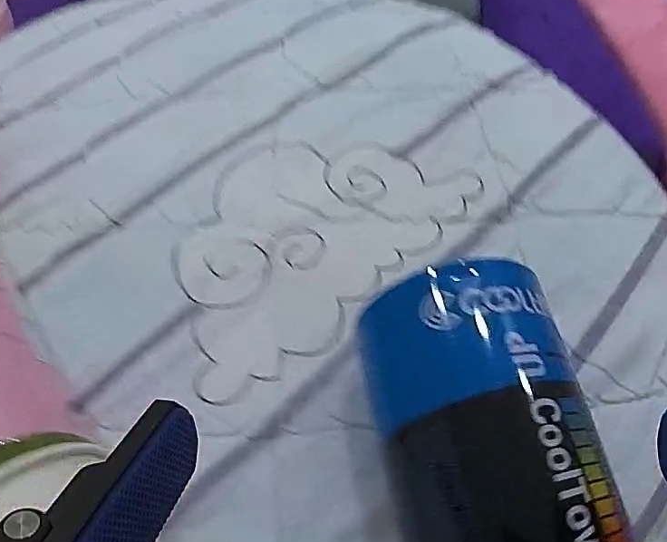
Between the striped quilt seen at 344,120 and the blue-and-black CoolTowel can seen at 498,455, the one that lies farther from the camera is the striped quilt.
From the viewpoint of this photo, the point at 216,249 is 24.1 cm away.
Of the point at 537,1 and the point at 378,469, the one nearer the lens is the point at 378,469.
